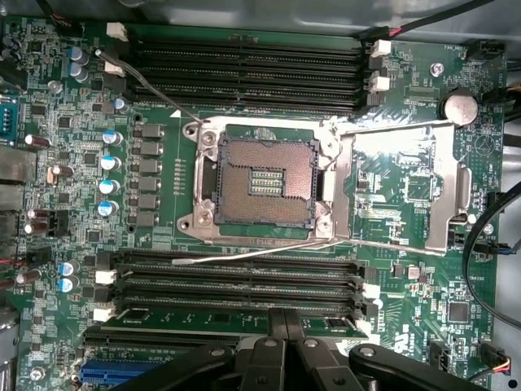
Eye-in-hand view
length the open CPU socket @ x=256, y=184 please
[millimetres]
140

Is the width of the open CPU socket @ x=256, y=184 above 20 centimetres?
no

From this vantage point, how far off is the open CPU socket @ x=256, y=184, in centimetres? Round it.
19

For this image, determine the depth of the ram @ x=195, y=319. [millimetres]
177

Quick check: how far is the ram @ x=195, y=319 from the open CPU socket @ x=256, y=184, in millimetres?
84

